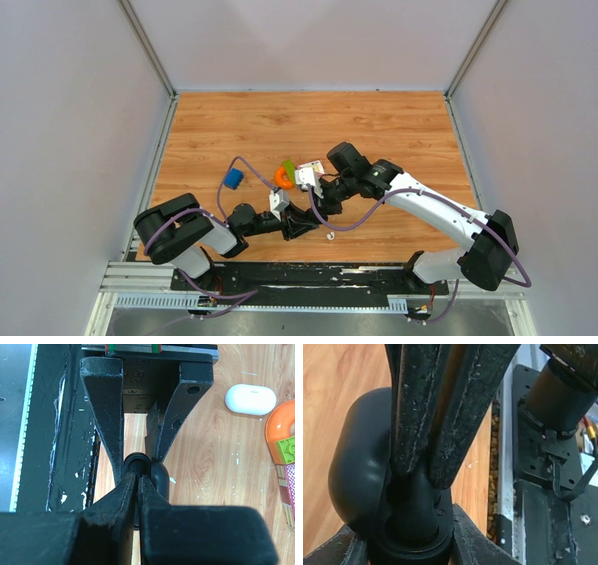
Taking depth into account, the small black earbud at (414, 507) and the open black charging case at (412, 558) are 0.013 metres apart.
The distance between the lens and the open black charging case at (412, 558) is 0.101 metres.
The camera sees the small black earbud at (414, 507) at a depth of 0.100 metres.
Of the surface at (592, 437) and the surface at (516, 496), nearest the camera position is the surface at (516, 496).
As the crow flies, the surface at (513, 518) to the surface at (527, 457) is 0.072 metres.
